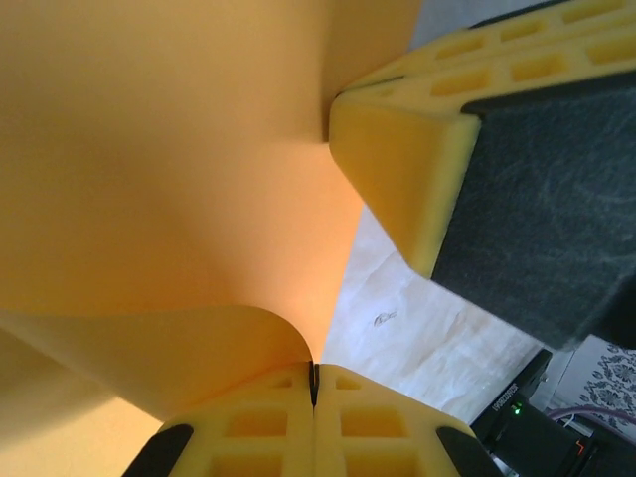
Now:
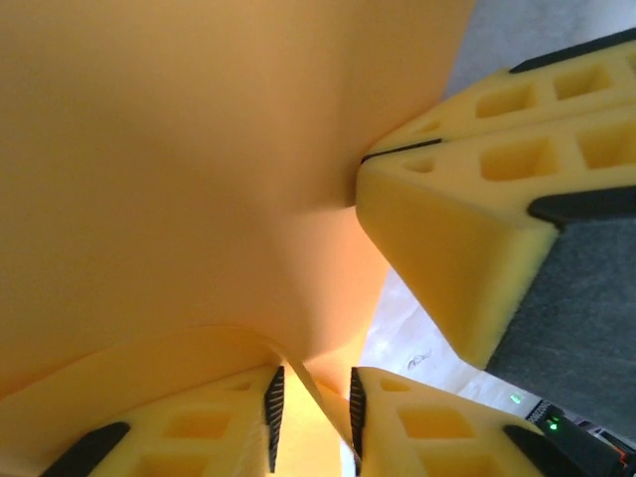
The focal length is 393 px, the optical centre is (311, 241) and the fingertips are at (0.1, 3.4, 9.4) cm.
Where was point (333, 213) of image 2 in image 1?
[310, 149]
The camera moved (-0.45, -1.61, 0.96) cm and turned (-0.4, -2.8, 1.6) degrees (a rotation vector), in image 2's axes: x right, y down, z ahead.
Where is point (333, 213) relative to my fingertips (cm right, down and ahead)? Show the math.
In image 1: (310, 149)
Lens distortion: small
Corrected for the turn = (310, 149) rotated by (0.4, 2.8, -1.6) degrees = (327, 146)
Shift in y = 146 - 213 = -67 px
Pixels from centre = 146 - 241 = -95 px
Depth = (focal length * move down - pixels from centre * move ahead) / shift = (393 * (-1.61) - (-95) * 0.96) / (-67) = (-632.73 - (-91.2)) / (-67) = -541.53 / (-67) = 8.1 cm
Right of the camera = (x - centre x) * depth / focal length = (333 - 311) * 8.1 / 393 = 0.5 cm
Down from the camera = (y - centre y) * depth / focal length = (213 - 241) * 8.1 / 393 = -0.6 cm
From the fingertips = (right, down, depth) - fingertips = (0.5, -0.6, 8.1) - (0.1, 3.4, 9.4) = (0.4, -4.0, -1.3) cm
Would closing now pinch that exact spot? no
